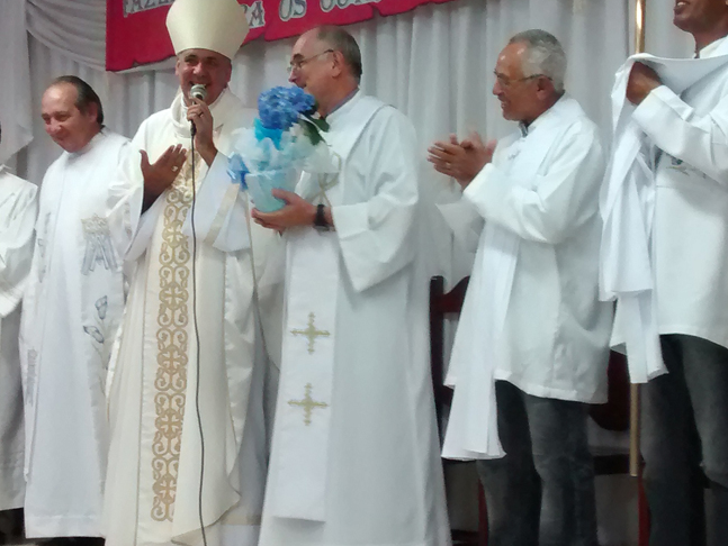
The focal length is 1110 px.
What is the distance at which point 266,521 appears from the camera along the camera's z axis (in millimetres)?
3350

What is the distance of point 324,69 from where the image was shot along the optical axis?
3.46 meters

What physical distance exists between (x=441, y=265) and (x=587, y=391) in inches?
36.1

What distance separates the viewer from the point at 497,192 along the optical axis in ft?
9.89

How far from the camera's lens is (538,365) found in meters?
2.94

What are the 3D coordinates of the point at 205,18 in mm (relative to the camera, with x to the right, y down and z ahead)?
(-544, -874, 3807)

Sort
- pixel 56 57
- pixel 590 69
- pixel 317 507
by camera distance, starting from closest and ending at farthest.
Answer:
pixel 317 507 < pixel 590 69 < pixel 56 57

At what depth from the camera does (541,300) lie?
3.00 meters

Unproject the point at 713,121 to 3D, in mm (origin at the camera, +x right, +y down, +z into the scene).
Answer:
(817, -353, 2607)

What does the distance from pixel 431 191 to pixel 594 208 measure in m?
1.02

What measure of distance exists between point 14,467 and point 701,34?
335 cm

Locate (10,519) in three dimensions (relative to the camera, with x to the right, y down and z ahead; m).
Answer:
(-1.55, 1.08, 4.85)

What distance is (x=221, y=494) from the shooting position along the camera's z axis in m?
3.60

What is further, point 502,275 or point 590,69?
point 590,69

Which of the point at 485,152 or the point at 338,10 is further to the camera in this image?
the point at 338,10

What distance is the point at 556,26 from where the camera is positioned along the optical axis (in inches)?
156

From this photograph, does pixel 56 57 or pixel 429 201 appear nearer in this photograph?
pixel 429 201

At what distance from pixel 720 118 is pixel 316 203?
1.29 metres

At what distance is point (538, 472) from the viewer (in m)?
3.00

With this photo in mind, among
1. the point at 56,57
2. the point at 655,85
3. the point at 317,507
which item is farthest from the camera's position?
the point at 56,57

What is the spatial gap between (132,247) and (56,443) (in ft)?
3.10

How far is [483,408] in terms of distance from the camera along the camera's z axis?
3.01m

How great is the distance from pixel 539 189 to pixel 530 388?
532 millimetres
